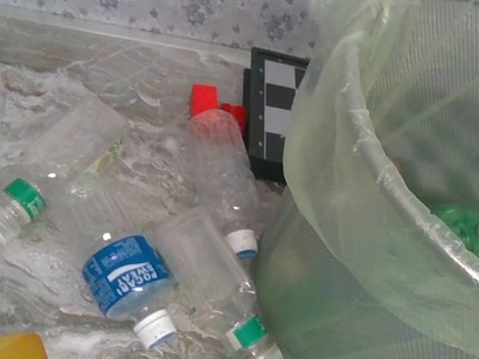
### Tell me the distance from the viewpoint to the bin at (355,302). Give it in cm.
30.0 cm

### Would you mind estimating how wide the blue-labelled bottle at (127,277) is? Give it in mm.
62 mm

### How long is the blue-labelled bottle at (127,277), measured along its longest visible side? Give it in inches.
6.2 in

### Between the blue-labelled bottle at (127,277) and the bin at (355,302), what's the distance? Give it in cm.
19.0 cm

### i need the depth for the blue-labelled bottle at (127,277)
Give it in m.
0.378 m

